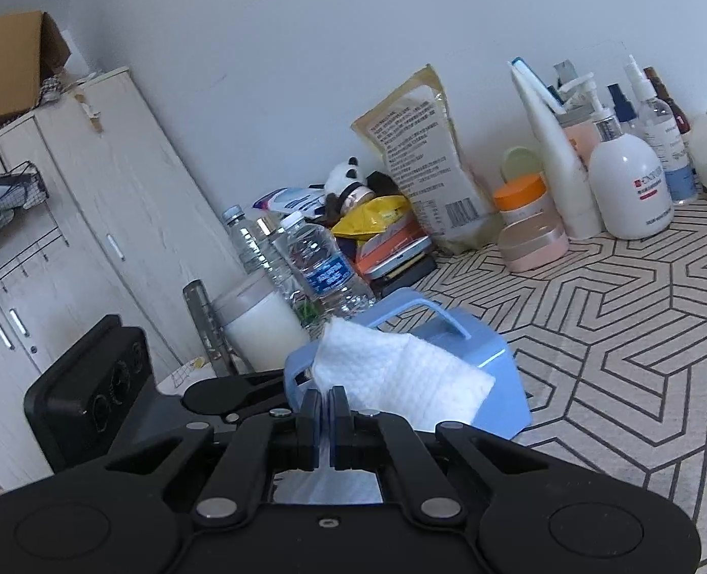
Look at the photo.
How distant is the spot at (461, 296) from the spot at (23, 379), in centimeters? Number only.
104.5

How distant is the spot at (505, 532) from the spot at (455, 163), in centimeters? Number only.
40.0

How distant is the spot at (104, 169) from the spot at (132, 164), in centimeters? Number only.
9.4

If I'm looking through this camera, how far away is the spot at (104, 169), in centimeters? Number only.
90.2

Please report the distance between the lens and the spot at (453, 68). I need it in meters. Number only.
0.452

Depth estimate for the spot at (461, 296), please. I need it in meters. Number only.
0.368

